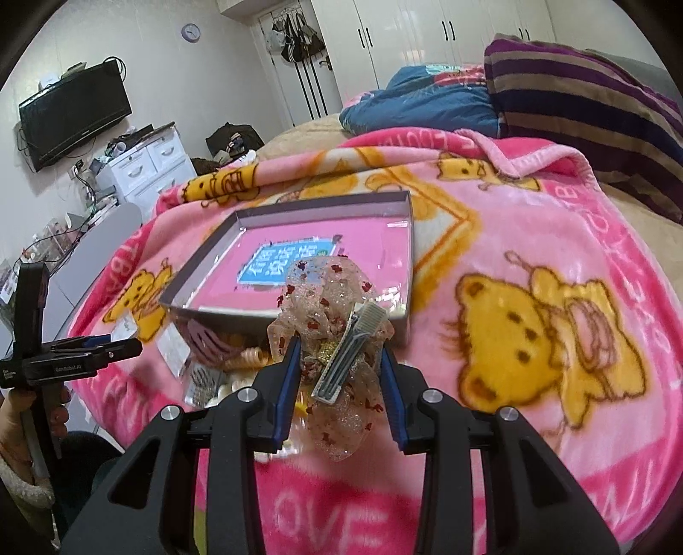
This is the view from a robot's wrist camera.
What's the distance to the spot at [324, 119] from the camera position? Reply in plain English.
Relative to the camera, the spot at [324, 119] sits at a depth of 136.3 centimeters.
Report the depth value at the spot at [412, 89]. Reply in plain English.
The camera sees the spot at [412, 89] at a depth of 55.1 centimeters.
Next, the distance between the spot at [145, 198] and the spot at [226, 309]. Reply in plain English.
Going straight from the spot at [145, 198] to the spot at [226, 309] covers 134.5 centimeters.
